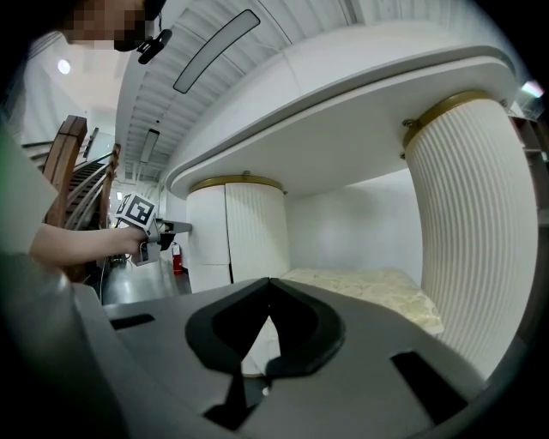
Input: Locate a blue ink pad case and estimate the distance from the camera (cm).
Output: Can't see any blue ink pad case
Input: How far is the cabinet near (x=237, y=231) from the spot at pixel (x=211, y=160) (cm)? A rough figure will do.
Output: 19cm
